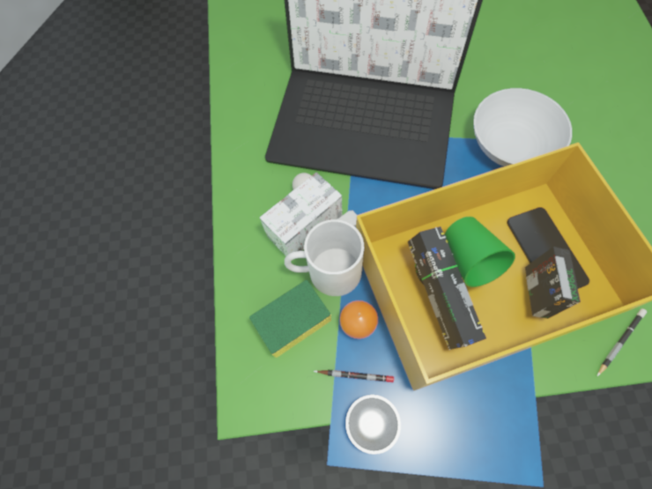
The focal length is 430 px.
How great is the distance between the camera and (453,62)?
823 mm

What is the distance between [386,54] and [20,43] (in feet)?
7.591

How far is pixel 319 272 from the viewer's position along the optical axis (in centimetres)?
64.2

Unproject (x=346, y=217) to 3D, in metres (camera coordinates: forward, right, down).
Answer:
(0.779, 0.037, -0.049)

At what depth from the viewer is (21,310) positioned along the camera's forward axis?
1.704 m

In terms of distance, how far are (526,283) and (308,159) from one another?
0.447 m

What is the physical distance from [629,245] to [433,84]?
1.515 ft

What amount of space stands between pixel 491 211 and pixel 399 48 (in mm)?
353

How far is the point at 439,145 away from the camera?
831 mm

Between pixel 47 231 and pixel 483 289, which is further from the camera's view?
pixel 47 231

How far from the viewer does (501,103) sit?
32.82 inches

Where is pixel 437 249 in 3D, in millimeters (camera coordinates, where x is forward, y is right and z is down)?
(658, 170, 8)

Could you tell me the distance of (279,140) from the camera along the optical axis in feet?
2.792

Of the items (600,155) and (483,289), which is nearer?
(483,289)

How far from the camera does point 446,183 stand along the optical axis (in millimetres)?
811

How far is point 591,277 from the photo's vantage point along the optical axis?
0.725m

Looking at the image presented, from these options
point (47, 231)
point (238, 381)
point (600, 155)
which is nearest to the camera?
point (238, 381)

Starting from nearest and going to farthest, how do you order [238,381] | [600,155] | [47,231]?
[238,381]
[600,155]
[47,231]

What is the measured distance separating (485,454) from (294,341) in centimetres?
32.8

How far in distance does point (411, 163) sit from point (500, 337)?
35.0 cm

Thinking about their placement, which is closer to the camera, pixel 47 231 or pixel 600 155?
pixel 600 155

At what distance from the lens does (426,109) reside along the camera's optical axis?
0.865 meters

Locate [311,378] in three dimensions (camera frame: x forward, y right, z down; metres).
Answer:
(0.683, -0.023, 0.212)
